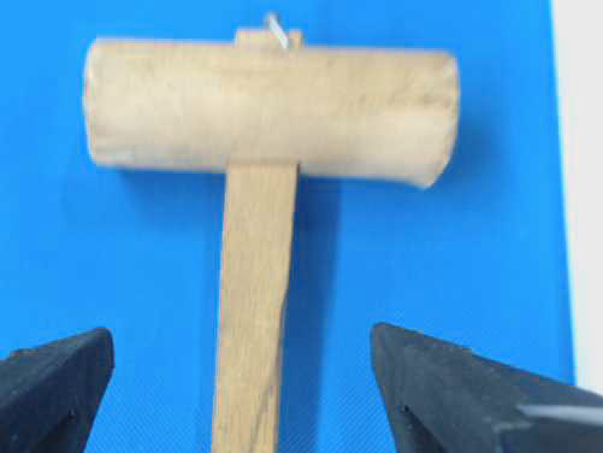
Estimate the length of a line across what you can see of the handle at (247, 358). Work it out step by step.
True size: about 1.9 cm
Edge pixels: (217, 357), (279, 361)
Size in the image = sqrt((279 - 217)^2 + (361 - 357)^2) = 62 px
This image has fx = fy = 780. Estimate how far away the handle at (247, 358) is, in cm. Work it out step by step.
Distance from the camera = focal length * true size / size in the image = 780 * 1.9 / 62 = 23.9 cm
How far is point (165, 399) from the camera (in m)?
0.245
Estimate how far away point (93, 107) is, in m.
0.240
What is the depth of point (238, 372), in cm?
23.1
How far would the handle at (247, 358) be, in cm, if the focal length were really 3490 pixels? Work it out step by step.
Distance from the camera = focal length * true size / size in the image = 3490 * 1.9 / 62 = 107.0 cm
